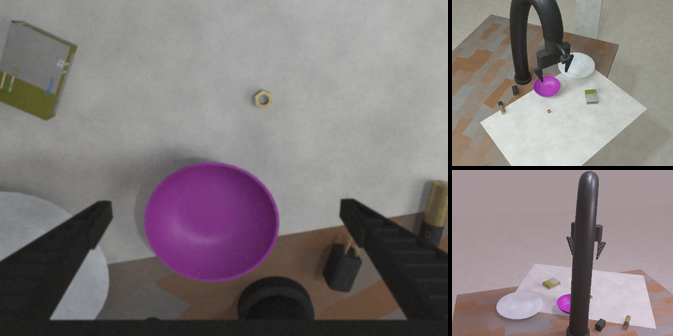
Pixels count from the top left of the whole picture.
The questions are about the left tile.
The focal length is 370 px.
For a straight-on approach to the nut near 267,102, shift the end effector 1.7 inches to the right and 0.4 inches up.
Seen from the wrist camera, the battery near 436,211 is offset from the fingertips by 8.7 inches to the right.
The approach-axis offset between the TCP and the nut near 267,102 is 8.2 inches.
